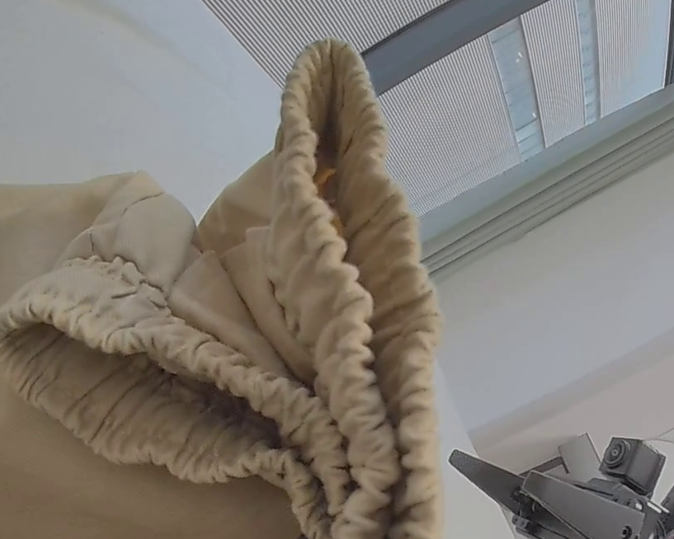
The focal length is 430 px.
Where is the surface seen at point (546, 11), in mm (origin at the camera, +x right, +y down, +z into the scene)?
(705, -905, 1264)

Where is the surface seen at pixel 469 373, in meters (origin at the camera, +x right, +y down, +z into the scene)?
(0.628, 0.488, 1.930)

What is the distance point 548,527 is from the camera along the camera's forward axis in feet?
0.759

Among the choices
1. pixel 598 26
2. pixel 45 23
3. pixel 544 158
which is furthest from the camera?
pixel 544 158

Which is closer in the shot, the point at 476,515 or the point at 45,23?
the point at 45,23

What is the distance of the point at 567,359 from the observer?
5.762 feet

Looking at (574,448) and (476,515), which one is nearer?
(476,515)

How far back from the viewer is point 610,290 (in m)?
1.752

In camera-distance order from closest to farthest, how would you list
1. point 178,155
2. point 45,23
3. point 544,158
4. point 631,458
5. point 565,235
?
point 631,458 → point 45,23 → point 178,155 → point 544,158 → point 565,235

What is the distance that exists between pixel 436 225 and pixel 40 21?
1.640 m

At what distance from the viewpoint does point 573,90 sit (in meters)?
1.589

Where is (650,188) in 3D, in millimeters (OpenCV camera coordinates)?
(1530, -429, 1795)

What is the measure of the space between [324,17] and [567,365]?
66.81 inches

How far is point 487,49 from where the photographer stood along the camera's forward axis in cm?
134.1

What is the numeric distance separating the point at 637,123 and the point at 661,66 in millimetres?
395

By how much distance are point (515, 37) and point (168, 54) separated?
1252 millimetres

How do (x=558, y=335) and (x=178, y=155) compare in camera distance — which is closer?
(x=178, y=155)

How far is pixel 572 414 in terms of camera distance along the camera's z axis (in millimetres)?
2116

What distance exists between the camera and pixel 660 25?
1404 millimetres

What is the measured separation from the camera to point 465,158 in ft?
5.676

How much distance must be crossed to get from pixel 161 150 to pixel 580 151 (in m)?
1.729

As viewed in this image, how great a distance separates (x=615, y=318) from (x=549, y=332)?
314mm

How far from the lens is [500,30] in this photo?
4.232ft
